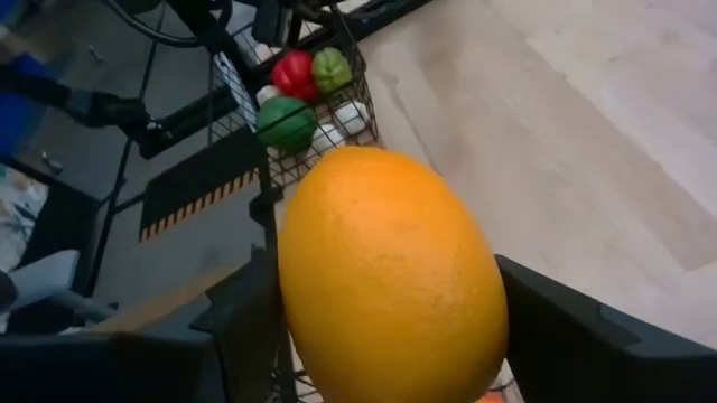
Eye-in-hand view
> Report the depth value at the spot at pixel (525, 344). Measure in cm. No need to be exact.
Approx. 8 cm.
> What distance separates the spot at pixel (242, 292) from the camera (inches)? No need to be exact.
Approx. 3 in.
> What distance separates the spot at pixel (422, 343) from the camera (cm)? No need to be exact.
Approx. 7 cm.
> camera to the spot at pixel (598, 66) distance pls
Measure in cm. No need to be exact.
Approx. 43 cm.
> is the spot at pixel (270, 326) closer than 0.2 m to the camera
Yes.
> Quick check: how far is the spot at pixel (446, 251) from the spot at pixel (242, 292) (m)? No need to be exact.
Approx. 0.04 m.
